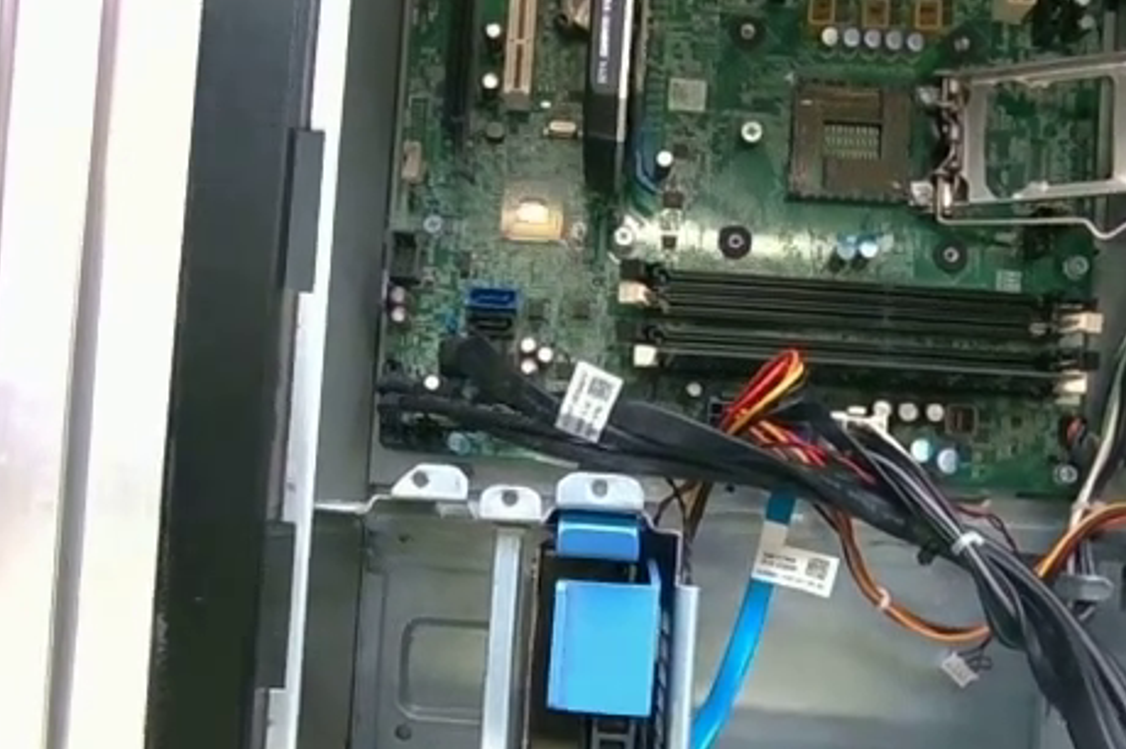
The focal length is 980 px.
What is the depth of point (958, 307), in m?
0.328
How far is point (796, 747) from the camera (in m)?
0.350
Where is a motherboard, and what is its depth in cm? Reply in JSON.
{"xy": [813, 165], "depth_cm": 33.7}
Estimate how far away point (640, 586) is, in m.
0.197
